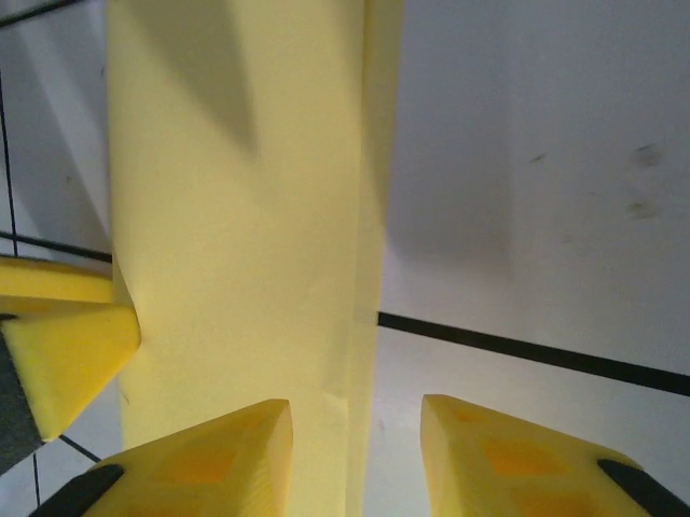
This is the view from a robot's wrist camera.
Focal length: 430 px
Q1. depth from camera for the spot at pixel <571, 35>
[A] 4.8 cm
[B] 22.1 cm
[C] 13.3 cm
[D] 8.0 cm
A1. [D]

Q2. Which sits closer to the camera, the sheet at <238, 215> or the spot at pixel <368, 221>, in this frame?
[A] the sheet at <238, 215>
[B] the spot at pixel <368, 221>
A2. [B]

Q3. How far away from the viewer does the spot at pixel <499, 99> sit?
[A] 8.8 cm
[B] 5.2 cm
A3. [A]

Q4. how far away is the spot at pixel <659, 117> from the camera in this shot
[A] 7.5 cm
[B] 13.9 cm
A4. [A]

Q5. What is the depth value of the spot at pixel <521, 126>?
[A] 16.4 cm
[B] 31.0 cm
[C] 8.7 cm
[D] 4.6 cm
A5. [C]

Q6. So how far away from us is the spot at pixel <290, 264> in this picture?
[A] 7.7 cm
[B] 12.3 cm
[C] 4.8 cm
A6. [B]

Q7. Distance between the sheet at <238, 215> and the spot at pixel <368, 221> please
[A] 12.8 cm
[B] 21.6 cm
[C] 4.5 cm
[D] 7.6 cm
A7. [C]

